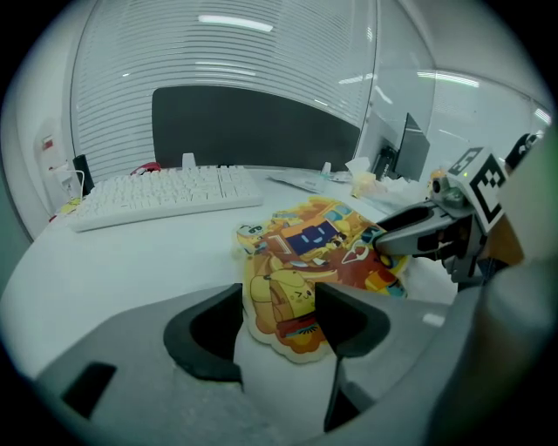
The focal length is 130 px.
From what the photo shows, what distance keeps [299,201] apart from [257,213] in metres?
0.108

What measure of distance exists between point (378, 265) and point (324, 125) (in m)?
0.522

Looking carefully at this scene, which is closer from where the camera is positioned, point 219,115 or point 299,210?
point 299,210

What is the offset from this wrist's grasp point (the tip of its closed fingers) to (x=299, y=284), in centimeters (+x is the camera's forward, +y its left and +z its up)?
(1.1, -1.2, -0.9)

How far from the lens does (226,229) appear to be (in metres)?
0.172

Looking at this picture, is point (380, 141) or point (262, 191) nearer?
point (262, 191)

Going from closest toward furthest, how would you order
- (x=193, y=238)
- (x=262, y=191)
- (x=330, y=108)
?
(x=193, y=238) → (x=262, y=191) → (x=330, y=108)

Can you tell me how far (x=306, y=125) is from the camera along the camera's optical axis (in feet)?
1.349

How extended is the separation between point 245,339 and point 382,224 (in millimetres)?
233

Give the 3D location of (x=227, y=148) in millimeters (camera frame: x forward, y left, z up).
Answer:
(368, 160, 228)

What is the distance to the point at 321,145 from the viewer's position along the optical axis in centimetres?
47.8

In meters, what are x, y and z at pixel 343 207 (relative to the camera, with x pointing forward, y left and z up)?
(0.201, -0.104, 0.021)

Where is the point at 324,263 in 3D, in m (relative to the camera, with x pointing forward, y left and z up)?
(0.147, -0.054, -0.051)

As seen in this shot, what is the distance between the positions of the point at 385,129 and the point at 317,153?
59.3cm

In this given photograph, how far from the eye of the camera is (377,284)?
0.122 meters

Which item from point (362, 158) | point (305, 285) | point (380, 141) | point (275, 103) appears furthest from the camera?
point (380, 141)

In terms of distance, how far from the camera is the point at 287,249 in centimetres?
15.7

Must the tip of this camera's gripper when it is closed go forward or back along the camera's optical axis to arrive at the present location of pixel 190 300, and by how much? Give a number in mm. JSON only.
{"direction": "back", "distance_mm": 53}

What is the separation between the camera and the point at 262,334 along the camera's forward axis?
8.3 cm

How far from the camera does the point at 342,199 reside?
33.9 centimetres

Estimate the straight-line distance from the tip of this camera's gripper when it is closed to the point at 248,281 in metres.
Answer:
0.038

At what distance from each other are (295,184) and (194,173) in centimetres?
24.5

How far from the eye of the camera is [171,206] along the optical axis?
0.161 meters

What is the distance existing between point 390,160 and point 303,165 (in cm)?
40.5

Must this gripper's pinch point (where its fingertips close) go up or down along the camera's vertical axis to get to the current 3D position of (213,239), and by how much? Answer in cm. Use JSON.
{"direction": "up", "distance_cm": 2.9}

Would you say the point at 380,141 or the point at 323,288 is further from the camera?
the point at 380,141

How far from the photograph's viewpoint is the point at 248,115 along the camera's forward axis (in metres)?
0.331
